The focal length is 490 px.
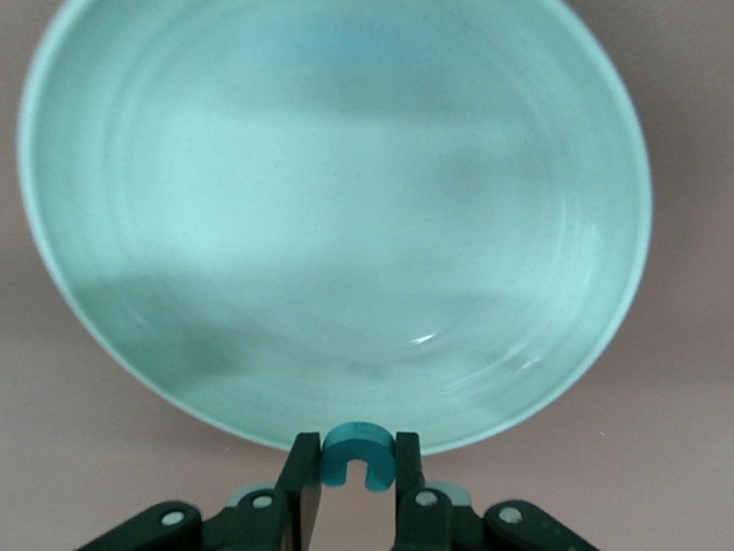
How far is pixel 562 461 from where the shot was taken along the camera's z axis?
24.6 cm

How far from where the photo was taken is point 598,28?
139 mm

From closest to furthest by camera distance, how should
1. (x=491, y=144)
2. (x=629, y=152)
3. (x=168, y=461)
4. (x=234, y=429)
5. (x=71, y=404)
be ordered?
(x=629, y=152), (x=491, y=144), (x=234, y=429), (x=71, y=404), (x=168, y=461)

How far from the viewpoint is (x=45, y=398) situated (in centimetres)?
25.4

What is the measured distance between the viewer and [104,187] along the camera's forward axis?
0.560ft

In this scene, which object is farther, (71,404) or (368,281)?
(71,404)

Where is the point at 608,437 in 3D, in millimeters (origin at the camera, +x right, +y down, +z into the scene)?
(117, 78, 233)

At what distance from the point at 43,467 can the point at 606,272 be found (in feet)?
1.029

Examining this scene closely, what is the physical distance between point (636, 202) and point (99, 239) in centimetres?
17.8

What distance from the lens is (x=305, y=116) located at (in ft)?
0.521

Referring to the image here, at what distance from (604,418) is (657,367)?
3.6cm

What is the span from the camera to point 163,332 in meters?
0.200

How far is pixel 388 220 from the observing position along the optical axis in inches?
6.94

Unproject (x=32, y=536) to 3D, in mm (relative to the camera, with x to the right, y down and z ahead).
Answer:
(-220, 172, 333)

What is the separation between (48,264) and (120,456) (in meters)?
0.150

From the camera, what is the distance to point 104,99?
15.3 centimetres

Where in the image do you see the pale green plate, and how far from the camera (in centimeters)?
[130, 116], 15.9 centimeters

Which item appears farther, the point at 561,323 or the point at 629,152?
the point at 561,323
